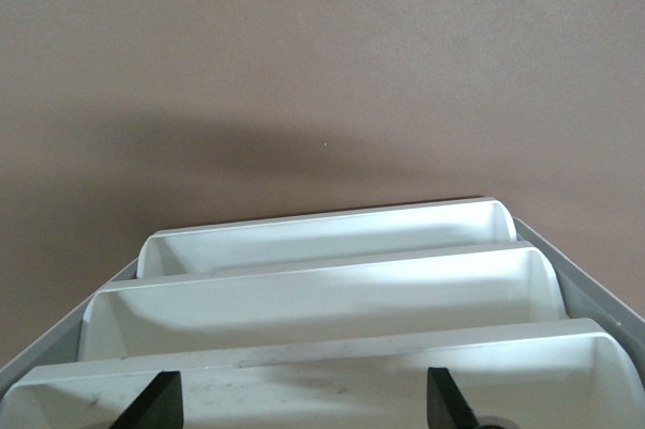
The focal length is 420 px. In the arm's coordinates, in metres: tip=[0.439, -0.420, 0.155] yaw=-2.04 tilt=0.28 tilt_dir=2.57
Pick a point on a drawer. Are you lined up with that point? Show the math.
Drawer: at (306, 383)
Where the gripper would land: (307, 365)
Offset right in the picture ≈ 0.000 m
Offset up in the picture ≈ -0.009 m
Picture right, in the arm's axes = (cos(yaw), sin(yaw)) = (cos(-2.04), sin(-2.04)) = (-0.452, -0.892)
Picture up, in the arm's axes = (-sin(yaw), cos(yaw)) = (0.892, -0.452)
Move = offset right · picture right + offset up · picture up = 0.000 · (-0.452, -0.892) + (-0.009) · (0.892, -0.452) = (-0.008, 0.004) m
New position = tip + move = (0.439, -0.420) + (-0.008, 0.004) = (0.431, -0.416) m
Length of the move = √((-0.008)² + 0.004²) = 0.009 m
Lined up (within 0.02 m)? 0.009 < 0.02, so yes
